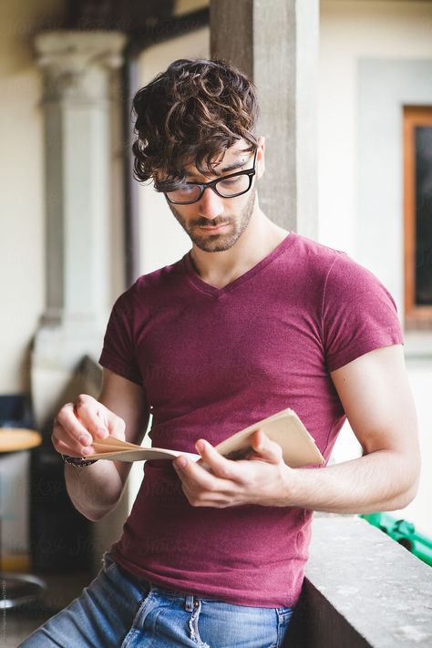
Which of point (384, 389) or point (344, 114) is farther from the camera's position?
point (344, 114)

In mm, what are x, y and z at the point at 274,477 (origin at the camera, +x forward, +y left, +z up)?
(1213, -83, -215)

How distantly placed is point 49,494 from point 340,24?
294 cm

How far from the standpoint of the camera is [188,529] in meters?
1.46

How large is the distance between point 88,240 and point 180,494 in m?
3.49

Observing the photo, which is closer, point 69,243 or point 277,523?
point 277,523

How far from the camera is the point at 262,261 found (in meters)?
1.53

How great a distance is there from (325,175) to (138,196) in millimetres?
1048

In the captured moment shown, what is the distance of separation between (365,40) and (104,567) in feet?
11.9

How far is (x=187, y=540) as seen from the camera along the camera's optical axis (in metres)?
1.45

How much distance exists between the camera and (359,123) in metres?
4.53

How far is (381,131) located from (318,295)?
131 inches

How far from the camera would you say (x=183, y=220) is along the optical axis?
153cm

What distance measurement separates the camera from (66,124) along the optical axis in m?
4.77

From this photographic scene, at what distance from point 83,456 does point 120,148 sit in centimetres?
368

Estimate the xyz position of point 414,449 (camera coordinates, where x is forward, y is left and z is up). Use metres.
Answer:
(1.36, -0.31, -0.20)

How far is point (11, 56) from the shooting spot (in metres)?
4.88

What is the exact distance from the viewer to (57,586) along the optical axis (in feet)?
14.7

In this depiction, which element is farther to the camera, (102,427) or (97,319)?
(97,319)

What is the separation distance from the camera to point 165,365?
1538mm

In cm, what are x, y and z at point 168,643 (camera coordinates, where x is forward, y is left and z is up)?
(141, 8, -52)
